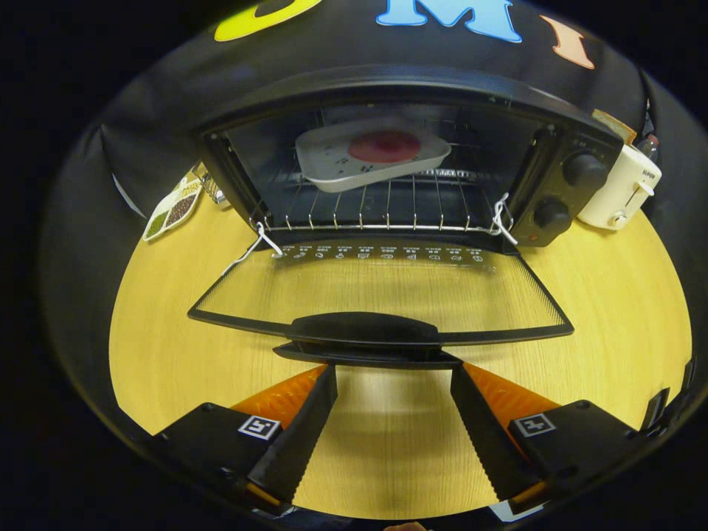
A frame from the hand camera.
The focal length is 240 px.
At what distance from the camera does the black box-shaped metal toaster oven at 405,96 appear? If something is missing from the image, reply "missing".
0.109m.
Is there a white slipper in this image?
No.
